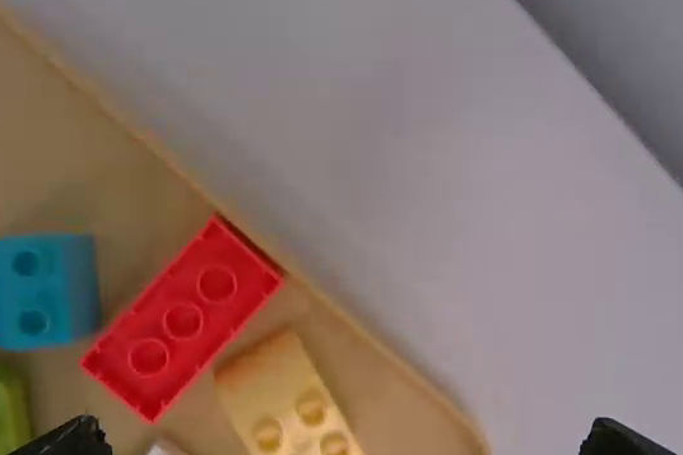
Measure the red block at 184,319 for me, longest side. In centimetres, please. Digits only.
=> 6.7
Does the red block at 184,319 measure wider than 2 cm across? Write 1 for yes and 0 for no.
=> 1
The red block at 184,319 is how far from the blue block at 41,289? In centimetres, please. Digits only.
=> 4.3
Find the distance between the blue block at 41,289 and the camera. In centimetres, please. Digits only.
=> 14.5
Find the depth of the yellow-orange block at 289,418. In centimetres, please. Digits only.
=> 17.2
